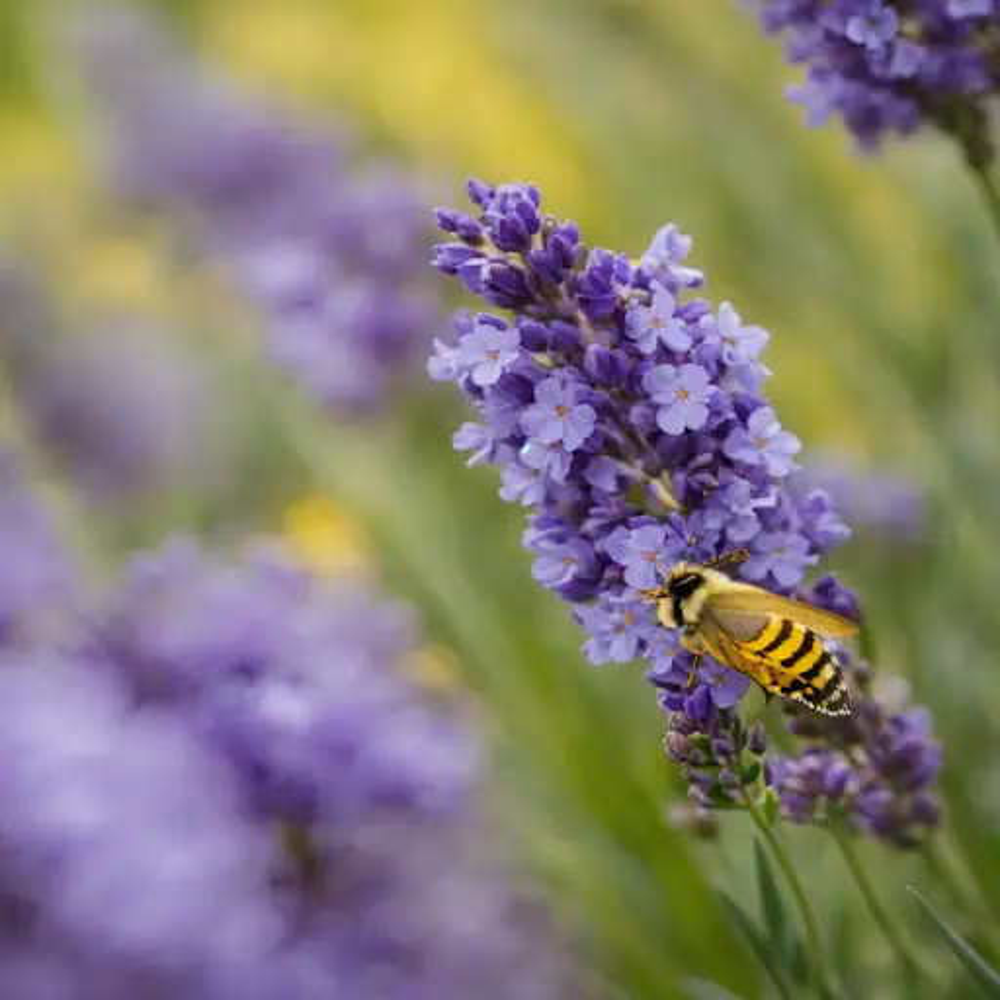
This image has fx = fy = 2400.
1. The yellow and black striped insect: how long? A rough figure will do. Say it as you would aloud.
fourteen millimetres
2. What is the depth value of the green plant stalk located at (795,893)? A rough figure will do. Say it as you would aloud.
one hundred fifty-eight millimetres
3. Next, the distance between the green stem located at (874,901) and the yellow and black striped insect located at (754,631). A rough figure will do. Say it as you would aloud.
twenty-seven millimetres
